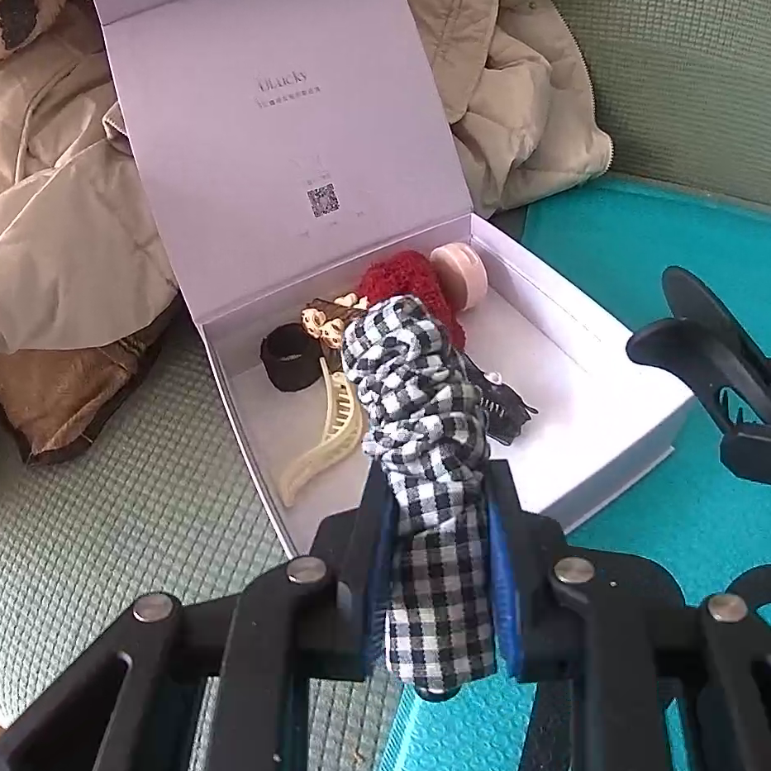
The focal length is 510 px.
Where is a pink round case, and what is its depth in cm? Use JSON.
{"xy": [464, 275], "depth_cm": 36.0}
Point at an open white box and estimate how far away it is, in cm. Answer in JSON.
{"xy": [613, 414], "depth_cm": 32.2}
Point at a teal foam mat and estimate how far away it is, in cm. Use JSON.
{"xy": [737, 546], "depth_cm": 25.2}
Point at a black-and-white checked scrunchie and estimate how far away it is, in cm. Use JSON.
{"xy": [423, 414], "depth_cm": 11.2}
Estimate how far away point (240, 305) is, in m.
0.33
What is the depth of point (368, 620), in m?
0.07
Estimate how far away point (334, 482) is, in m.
0.30
